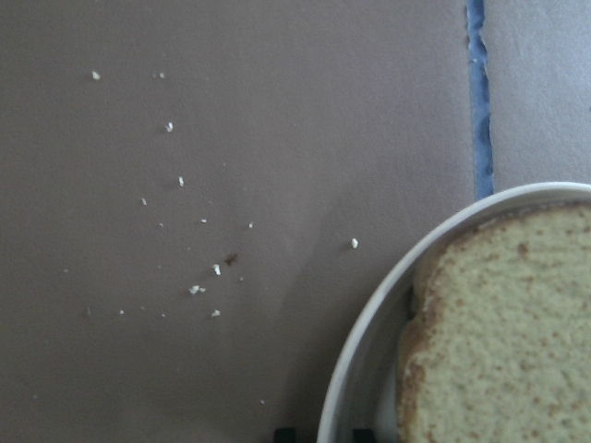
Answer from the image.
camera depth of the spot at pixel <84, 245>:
144 mm.
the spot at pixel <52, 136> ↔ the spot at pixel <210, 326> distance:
84 mm.
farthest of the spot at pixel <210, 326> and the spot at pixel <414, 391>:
The spot at pixel <210, 326>.
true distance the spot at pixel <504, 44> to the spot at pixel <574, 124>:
51 mm.
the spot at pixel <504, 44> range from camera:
191 mm.
